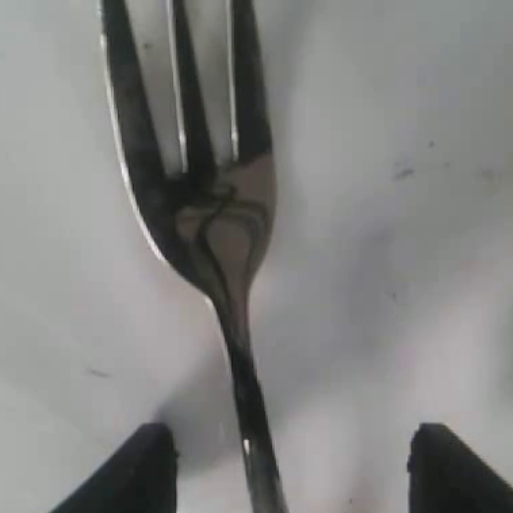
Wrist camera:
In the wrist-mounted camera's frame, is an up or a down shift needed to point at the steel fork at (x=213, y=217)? up
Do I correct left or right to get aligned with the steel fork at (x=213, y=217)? left
